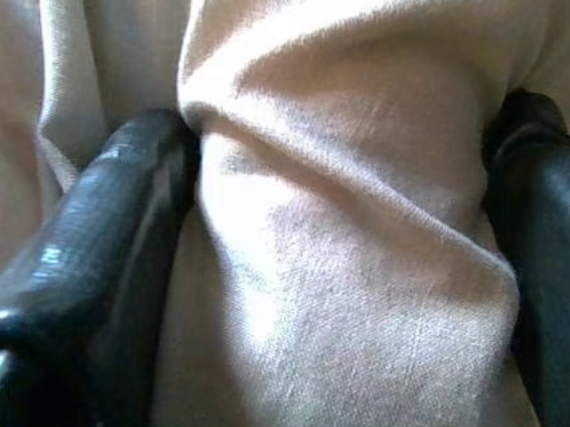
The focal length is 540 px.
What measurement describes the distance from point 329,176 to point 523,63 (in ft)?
0.118

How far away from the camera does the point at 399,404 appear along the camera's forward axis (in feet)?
0.197

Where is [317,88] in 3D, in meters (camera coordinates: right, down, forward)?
(0.004, -0.016, 0.068)

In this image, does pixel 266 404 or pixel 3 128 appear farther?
pixel 3 128

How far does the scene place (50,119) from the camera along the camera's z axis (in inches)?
3.31

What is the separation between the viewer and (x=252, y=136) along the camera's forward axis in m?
0.072

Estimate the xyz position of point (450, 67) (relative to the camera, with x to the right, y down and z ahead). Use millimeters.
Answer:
(22, -19, 69)

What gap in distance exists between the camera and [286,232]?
0.069 metres

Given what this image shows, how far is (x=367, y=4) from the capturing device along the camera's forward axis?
6.4 centimetres

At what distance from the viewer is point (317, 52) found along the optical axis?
0.219 feet

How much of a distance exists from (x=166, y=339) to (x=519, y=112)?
59mm

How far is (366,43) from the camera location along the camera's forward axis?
0.216ft

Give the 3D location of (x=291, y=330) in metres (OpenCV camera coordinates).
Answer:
(0.001, 0.014, 0.064)

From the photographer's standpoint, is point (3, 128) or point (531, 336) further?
point (3, 128)

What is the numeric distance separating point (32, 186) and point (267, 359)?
0.053 meters

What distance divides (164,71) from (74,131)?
0.056 feet

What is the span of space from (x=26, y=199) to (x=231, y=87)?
0.043m

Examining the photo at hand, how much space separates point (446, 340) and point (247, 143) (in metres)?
0.036

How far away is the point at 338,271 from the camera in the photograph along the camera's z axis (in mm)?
65

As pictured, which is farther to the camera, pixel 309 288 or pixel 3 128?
pixel 3 128

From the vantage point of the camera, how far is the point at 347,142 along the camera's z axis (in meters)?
0.067
